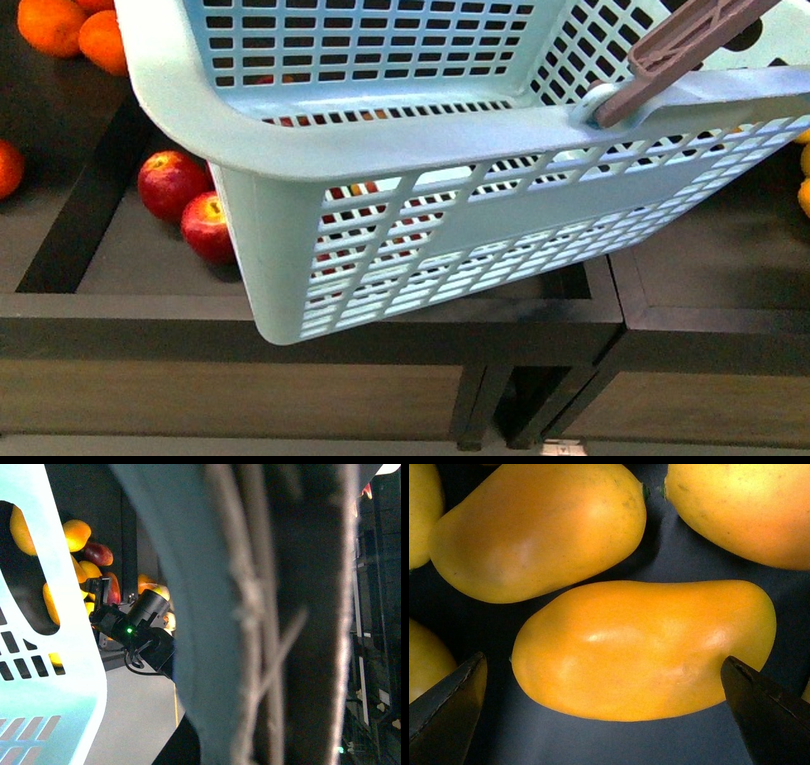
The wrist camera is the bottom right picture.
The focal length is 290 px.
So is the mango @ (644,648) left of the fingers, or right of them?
Right

